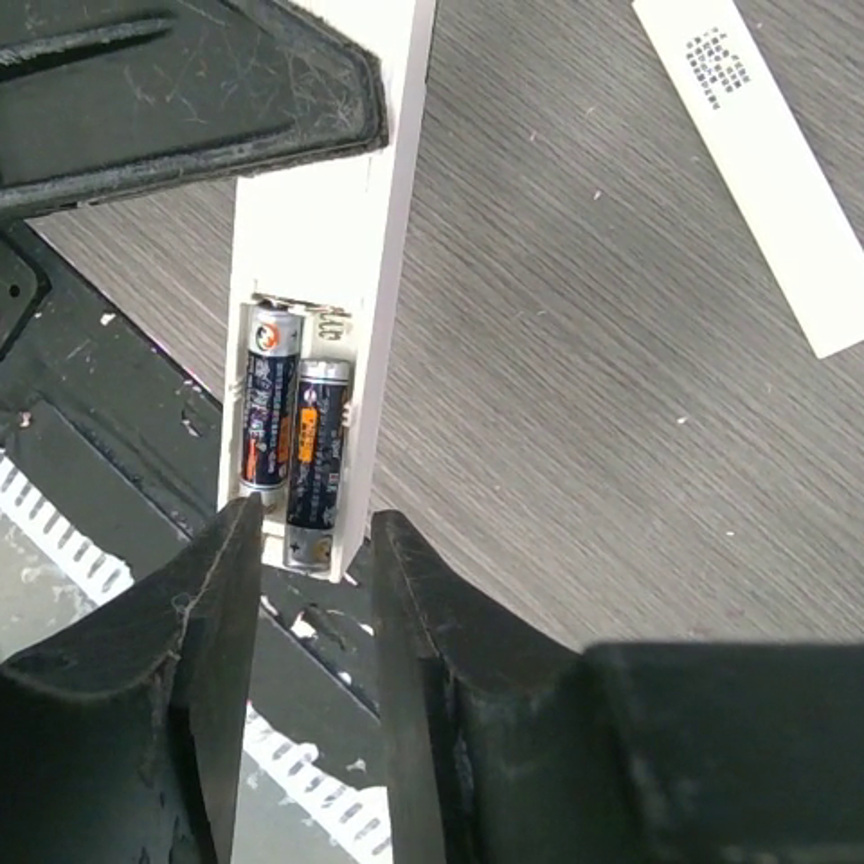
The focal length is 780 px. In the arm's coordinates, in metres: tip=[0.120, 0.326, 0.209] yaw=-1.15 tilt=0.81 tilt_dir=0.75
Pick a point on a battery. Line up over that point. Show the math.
Battery: at (326, 373)
Spot straight below the gripper: (328, 512)
Offset right in the picture: about 0.002 m
Offset up in the picture: about 0.029 m
Picture right, in the arm's axes = (cos(yaw), sin(yaw)) = (cos(-1.15), sin(-1.15)) = (0.408, -0.913)
Picture up, in the arm's axes = (-sin(yaw), cos(yaw)) = (0.913, 0.408)
Move = offset right * picture right + offset up * picture up = 0.002 * (0.408, -0.913) + 0.029 * (0.913, 0.408) = (0.027, 0.010) m
Target = tip + move = (0.120, 0.326) + (0.027, 0.010) = (0.147, 0.336) m
Length of the move = sqrt(0.027^2 + 0.010^2) = 0.029 m
Already lined up (within 0.02 m)? 0.029 >= 0.02, so no
